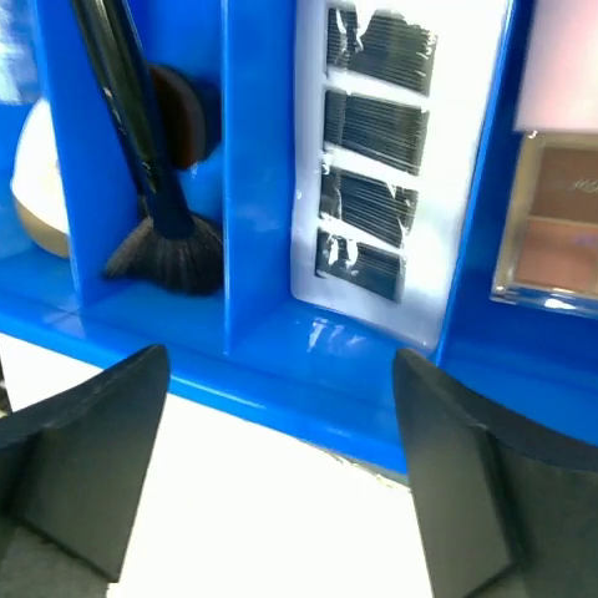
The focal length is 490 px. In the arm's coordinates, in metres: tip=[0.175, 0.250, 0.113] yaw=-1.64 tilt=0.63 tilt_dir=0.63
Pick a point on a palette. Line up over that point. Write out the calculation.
Palette: at (594, 231)
Going straight down, the gripper lands at: (362, 276)
Error right in the image: about 0.084 m
Error up in the image: about 0.030 m
Image right, in the arm's axes = (cos(yaw), sin(yaw)) = (cos(-1.64), sin(-1.64)) = (-0.069, -0.998)
Image up, in the arm's axes = (-sin(yaw), cos(yaw)) = (0.998, -0.069)
Move = error right * image right + error up * image up = 0.084 * (-0.069, -0.998) + 0.030 * (0.998, -0.069) = (0.024, -0.086) m
Target = tip + move = (0.175, 0.250) + (0.024, -0.086) = (0.199, 0.164) m
Distance to move = sqrt(0.024^2 + (-0.086)^2) = 0.089 m
Lined up before the move (within 0.02 m)? 0.089 >= 0.02, so no
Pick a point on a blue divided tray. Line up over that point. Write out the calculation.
Blue divided tray: at (284, 364)
Going straight down, the gripper lands at: (362, 276)
Error right in the image: about -0.018 m
Error up in the image: about -0.028 m
Image right, in the arm's axes = (cos(yaw), sin(yaw)) = (cos(-1.64), sin(-1.64)) = (-0.069, -0.998)
Image up, in the arm's axes = (-sin(yaw), cos(yaw)) = (0.998, -0.069)
Move = error right * image right + error up * image up = -0.018 * (-0.069, -0.998) + (-0.028) * (0.998, -0.069) = (-0.027, 0.020) m
Target = tip + move = (0.175, 0.250) + (-0.027, 0.020) = (0.148, 0.270) m
Distance to move = sqrt((-0.027)^2 + 0.020^2) = 0.034 m
Lined up before the move (within 0.02 m)? 0.034 >= 0.02, so no
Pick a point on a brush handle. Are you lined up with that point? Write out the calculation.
Brush handle: at (105, 19)
Going straight down, the gripper lands at: (362, 276)
Error right in the image: about -0.073 m
Error up in the image: about 0.097 m
Image right, in the arm's axes = (cos(yaw), sin(yaw)) = (cos(-1.64), sin(-1.64)) = (-0.069, -0.998)
Image up, in the arm's axes = (-sin(yaw), cos(yaw)) = (0.998, -0.069)
Move = error right * image right + error up * image up = -0.073 * (-0.069, -0.998) + 0.097 * (0.998, -0.069) = (0.102, 0.066) m
Target = tip + move = (0.175, 0.250) + (0.102, 0.066) = (0.277, 0.316) m
Distance to move = sqrt(0.102^2 + 0.066^2) = 0.121 m
Lined up (within 0.02 m)? 0.121 >= 0.02, so no
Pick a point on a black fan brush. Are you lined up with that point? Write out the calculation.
Black fan brush: at (175, 248)
Going straight down, the gripper lands at: (362, 276)
Error right in the image: about -0.084 m
Error up in the image: about 0.007 m
Image right, in the arm's axes = (cos(yaw), sin(yaw)) = (cos(-1.64), sin(-1.64)) = (-0.069, -0.998)
Image up, in the arm's axes = (-sin(yaw), cos(yaw)) = (0.998, -0.069)
Move = error right * image right + error up * image up = -0.084 * (-0.069, -0.998) + 0.007 * (0.998, -0.069) = (0.013, 0.083) m
Target = tip + move = (0.175, 0.250) + (0.013, 0.083) = (0.188, 0.333) m
Distance to move = sqrt(0.013^2 + 0.083^2) = 0.084 m
Lined up (within 0.02 m)? 0.084 >= 0.02, so no
